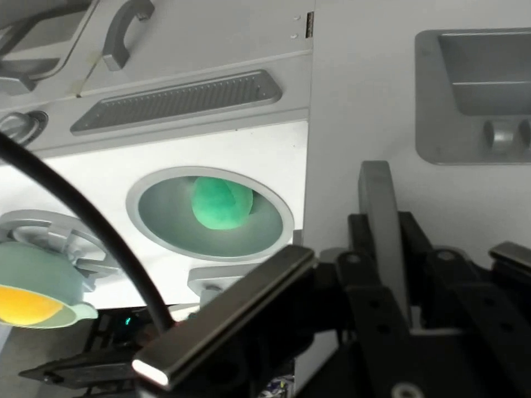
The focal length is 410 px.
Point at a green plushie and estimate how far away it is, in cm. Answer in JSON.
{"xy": [222, 203], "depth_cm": 40.6}
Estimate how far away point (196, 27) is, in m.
0.433
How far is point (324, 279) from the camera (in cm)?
12.7
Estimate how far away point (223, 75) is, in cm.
36.3
